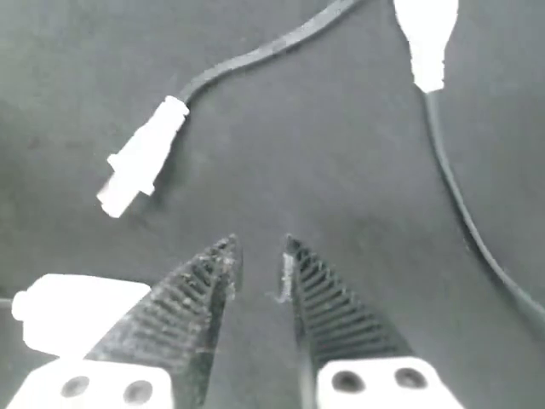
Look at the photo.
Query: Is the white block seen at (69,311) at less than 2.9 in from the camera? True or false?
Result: false
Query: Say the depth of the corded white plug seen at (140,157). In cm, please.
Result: Estimated at 15.9 cm.
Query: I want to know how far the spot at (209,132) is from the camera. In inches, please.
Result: It's about 6.6 in away.
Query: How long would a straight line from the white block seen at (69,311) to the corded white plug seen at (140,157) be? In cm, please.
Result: I get 8.3 cm.
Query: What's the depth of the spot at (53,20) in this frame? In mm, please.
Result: It's about 159 mm away.
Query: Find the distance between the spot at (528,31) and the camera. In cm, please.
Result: Estimated at 16.6 cm.
